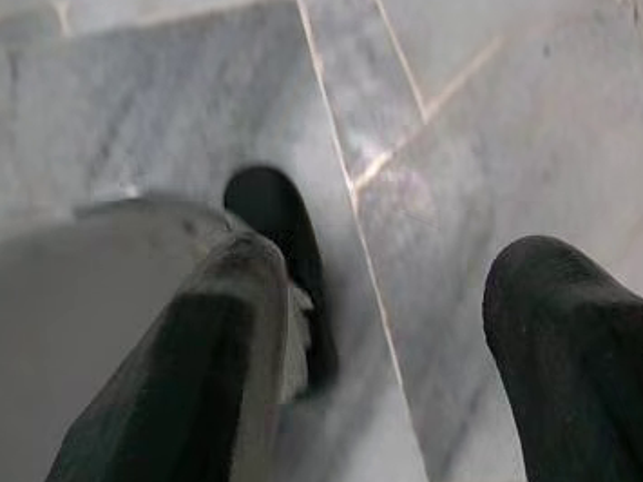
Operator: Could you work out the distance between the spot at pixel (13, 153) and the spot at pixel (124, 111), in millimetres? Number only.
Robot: 104
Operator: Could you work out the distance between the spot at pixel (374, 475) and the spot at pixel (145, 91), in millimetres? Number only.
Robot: 382
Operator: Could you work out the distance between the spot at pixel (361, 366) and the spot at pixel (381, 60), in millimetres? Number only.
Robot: 259
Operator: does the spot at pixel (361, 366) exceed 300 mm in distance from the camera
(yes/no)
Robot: yes
